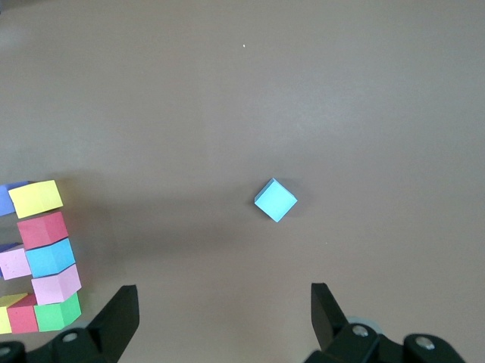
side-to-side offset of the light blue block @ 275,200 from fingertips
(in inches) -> It's 3.0 in to the right.
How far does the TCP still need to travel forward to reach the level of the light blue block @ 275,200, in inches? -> Roughly 16.0 in ahead of the tips.
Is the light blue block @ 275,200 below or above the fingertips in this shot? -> In the shot, the light blue block @ 275,200 is above the fingertips.
